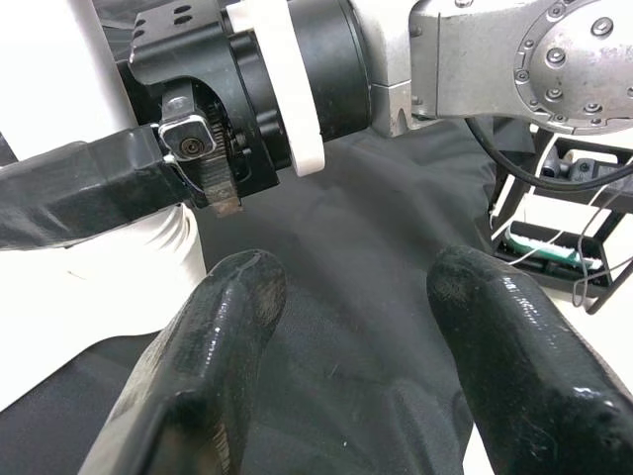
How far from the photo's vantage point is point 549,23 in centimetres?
11.0

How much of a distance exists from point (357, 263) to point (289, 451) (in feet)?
0.33

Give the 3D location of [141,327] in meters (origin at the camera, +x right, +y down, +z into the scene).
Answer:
(-0.080, 0.041, 0.182)

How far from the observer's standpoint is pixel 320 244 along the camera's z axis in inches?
9.15

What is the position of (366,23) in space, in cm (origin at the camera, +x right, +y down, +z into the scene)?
(1.3, -6.0, 11.2)

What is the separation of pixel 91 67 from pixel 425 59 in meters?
0.09

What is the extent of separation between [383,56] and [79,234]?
9.5 centimetres

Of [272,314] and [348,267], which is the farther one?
[348,267]

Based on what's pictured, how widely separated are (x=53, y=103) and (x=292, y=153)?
63 millimetres

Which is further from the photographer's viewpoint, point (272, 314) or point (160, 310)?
point (160, 310)

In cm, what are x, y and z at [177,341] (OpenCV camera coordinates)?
(-2.2, 1.6, 6.2)

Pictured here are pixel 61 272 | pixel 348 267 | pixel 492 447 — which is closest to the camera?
pixel 492 447

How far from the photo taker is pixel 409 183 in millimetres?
266

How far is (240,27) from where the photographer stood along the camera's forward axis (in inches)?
4.13

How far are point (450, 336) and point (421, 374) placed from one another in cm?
10.7

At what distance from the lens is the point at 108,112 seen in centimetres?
10.8

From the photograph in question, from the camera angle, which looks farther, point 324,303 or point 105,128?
point 324,303

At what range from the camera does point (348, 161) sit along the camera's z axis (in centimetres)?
28.0

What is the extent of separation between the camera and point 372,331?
0.20 m

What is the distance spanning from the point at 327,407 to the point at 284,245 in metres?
0.09

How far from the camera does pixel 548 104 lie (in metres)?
0.12

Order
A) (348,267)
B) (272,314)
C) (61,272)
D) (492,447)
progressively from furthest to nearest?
1. (348,267)
2. (61,272)
3. (272,314)
4. (492,447)

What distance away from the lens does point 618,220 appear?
87.0 centimetres
